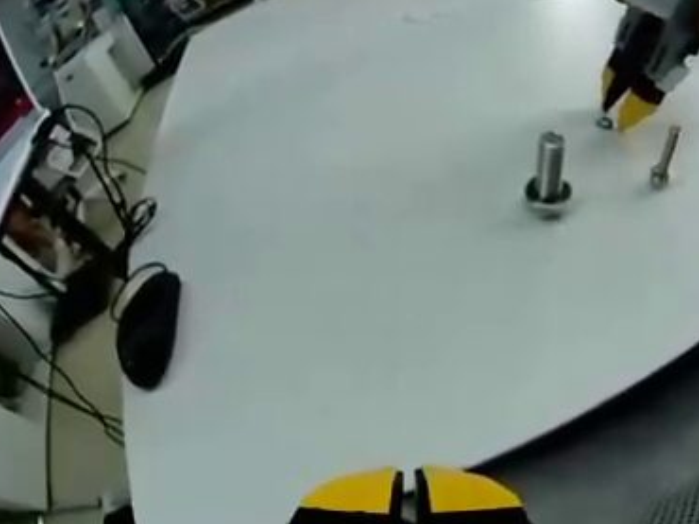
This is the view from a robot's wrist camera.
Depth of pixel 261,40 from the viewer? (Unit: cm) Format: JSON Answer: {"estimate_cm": 70.7}
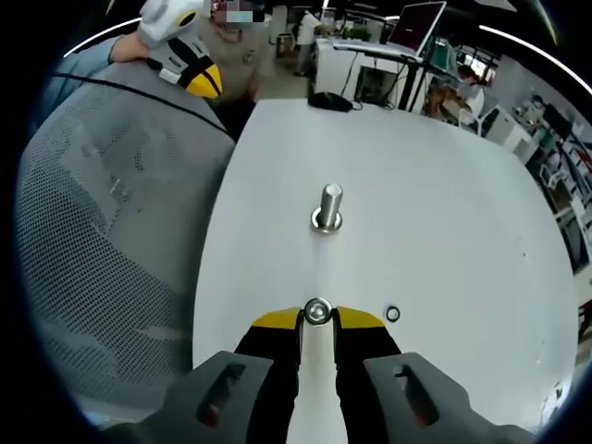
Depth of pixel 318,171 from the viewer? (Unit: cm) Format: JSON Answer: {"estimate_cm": 30.0}
